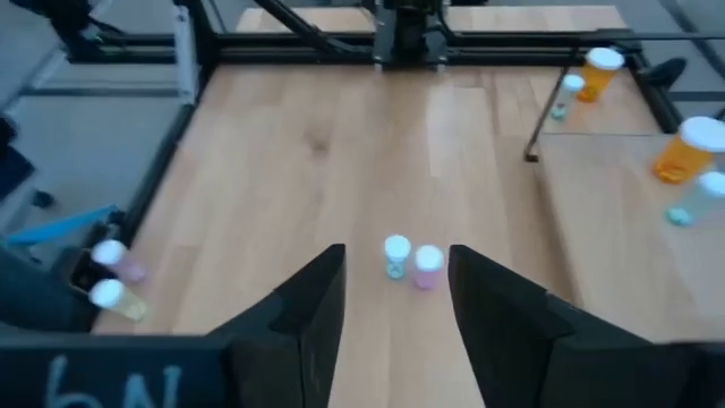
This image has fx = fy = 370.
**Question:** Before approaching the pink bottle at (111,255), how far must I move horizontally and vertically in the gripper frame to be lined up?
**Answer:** 278 mm left and 138 mm down

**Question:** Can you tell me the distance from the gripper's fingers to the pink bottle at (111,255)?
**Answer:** 395 mm

